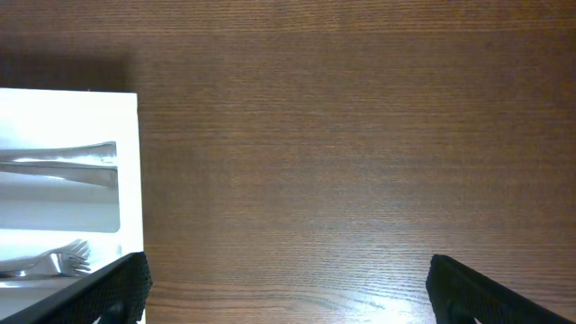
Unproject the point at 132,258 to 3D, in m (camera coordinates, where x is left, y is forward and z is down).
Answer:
(0.046, 0.087, 0.029)

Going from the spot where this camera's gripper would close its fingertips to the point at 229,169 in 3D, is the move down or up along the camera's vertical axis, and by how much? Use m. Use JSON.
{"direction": "up", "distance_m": 0.026}

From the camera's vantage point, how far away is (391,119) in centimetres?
28.0

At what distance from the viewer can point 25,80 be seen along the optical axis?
0.896ft

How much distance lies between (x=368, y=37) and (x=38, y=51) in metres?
0.31

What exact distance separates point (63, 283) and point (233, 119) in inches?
9.42

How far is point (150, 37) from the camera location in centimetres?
27.0

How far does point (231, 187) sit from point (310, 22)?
6.81 inches

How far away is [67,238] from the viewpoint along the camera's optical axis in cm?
28.6

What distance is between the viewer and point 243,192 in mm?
287

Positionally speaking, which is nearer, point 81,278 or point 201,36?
point 201,36

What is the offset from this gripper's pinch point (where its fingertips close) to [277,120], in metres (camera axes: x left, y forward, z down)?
(0.007, 0.184, -0.074)

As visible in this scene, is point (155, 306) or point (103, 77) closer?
point (103, 77)

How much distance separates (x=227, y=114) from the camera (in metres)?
0.28

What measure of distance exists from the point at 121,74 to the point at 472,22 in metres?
0.33

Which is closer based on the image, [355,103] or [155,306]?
[355,103]

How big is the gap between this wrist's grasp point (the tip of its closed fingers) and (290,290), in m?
0.23

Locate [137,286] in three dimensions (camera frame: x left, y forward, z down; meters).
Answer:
(0.045, 0.089, 0.038)

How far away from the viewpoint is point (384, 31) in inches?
10.67

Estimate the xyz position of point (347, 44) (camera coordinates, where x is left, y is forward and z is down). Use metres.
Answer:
(-0.058, 0.272, -0.109)

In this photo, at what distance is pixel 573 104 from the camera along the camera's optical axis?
0.28 m

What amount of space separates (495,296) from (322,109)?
228 millimetres

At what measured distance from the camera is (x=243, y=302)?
29.9cm

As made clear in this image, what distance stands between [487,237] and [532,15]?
0.708ft

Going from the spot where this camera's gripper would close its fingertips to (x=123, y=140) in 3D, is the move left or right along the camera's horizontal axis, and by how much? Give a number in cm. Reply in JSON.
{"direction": "left", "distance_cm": 12.7}
